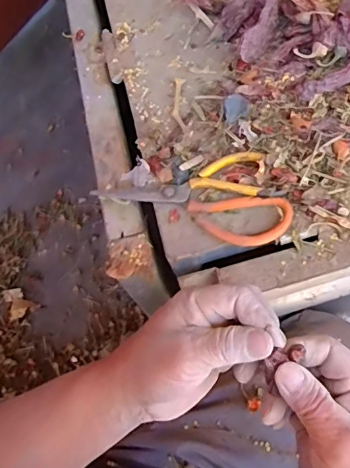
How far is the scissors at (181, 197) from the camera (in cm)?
45.9
